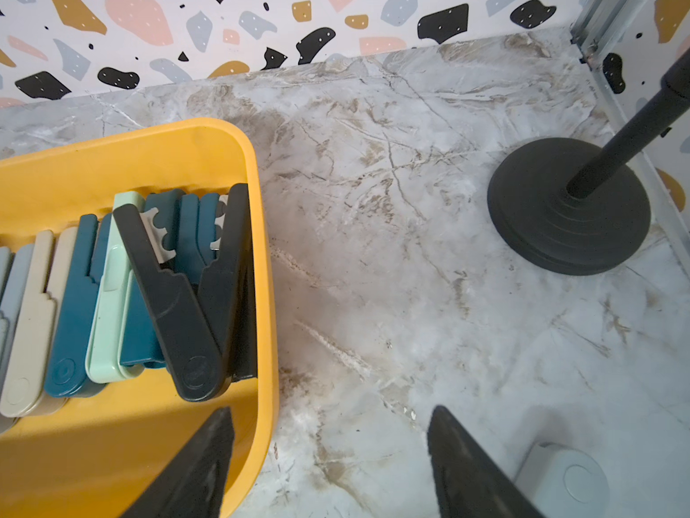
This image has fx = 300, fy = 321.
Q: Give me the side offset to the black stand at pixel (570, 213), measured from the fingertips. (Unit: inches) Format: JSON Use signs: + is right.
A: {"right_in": 7.2}
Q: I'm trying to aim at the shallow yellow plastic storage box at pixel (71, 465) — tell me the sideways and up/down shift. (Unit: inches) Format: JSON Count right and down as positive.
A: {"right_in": -7.5, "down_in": 5.5}
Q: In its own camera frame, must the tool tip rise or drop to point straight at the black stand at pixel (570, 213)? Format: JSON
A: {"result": "up"}
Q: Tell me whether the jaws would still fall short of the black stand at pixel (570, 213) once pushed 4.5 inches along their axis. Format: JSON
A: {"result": true}
